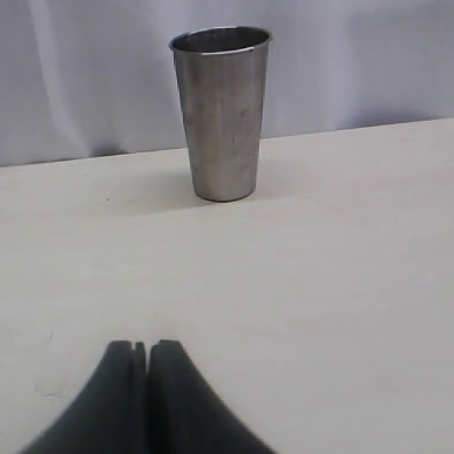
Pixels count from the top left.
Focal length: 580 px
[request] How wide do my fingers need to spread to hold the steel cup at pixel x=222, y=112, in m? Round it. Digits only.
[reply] 0.07
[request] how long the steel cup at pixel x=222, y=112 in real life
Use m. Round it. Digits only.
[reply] 0.16
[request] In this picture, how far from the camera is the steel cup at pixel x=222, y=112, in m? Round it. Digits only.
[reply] 0.50
